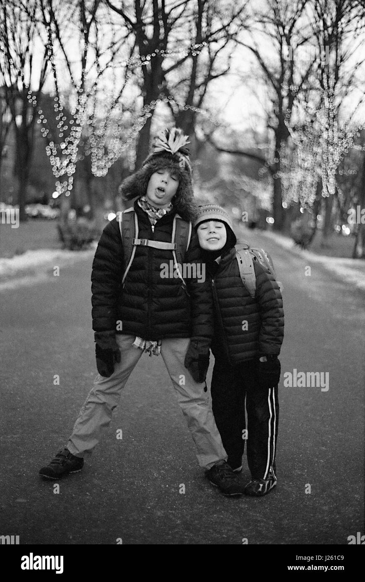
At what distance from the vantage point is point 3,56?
774 inches

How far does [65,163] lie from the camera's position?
2086 cm

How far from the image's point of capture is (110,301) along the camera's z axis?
3.65 metres

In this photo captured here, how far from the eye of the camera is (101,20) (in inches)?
709

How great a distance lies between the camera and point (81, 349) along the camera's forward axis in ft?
23.3

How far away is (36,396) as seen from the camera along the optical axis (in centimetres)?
527

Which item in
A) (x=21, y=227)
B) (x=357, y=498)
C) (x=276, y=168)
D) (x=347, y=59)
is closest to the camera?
(x=357, y=498)

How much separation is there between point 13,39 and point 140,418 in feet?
56.7

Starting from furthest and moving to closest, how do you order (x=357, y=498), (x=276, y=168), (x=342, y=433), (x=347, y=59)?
(x=276, y=168), (x=347, y=59), (x=342, y=433), (x=357, y=498)

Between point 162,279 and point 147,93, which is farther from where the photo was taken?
point 147,93

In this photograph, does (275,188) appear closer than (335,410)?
No

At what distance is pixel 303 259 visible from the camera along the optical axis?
22.4 meters

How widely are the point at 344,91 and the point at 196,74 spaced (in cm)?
705

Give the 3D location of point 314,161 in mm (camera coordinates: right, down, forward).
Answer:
(5314, -5221, 26047)

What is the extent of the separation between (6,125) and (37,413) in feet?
86.3

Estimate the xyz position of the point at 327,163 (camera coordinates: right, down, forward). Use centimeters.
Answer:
(503, -443, 2253)

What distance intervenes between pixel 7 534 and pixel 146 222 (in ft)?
5.84

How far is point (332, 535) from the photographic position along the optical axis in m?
3.07

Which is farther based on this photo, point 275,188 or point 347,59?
point 275,188

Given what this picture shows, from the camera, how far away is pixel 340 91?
67.1 ft

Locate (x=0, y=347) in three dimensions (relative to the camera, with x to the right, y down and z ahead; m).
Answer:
(-1.95, 0.60, 6.93)

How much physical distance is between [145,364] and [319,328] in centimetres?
308

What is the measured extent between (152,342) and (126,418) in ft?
4.46
